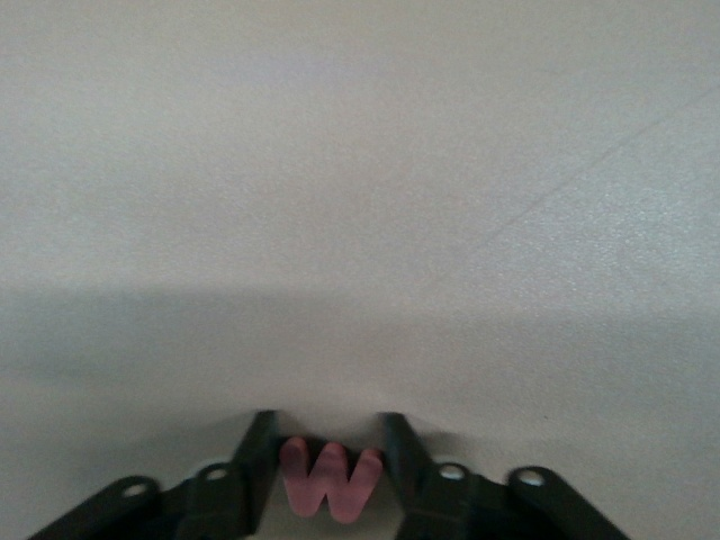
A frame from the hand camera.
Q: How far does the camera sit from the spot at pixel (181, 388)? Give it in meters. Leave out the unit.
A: 0.164
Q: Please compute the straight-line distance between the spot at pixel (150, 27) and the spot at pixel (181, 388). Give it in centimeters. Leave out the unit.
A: 14.0
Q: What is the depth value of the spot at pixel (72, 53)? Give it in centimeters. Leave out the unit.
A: 17.0
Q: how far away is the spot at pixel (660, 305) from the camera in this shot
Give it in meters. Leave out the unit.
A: 0.149
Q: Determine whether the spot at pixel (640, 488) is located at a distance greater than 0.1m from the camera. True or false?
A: true
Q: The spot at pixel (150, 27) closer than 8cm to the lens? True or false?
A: false
